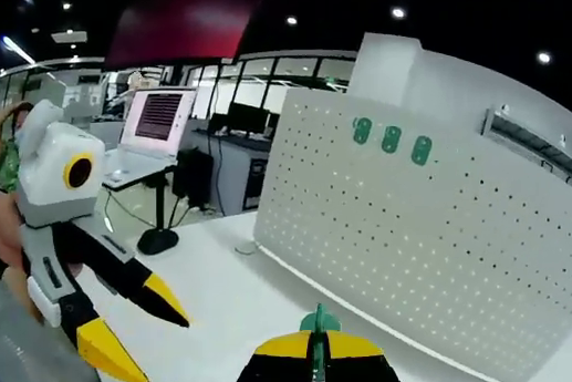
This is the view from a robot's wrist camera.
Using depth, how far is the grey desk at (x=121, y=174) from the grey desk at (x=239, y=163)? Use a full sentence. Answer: The Euclidean distance from the grey desk at (x=121, y=174) to the grey desk at (x=239, y=163) measures 178.2 cm.
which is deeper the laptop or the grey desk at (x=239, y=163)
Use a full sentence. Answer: Between the laptop and the grey desk at (x=239, y=163), the greater distance from the camera belongs to the grey desk.
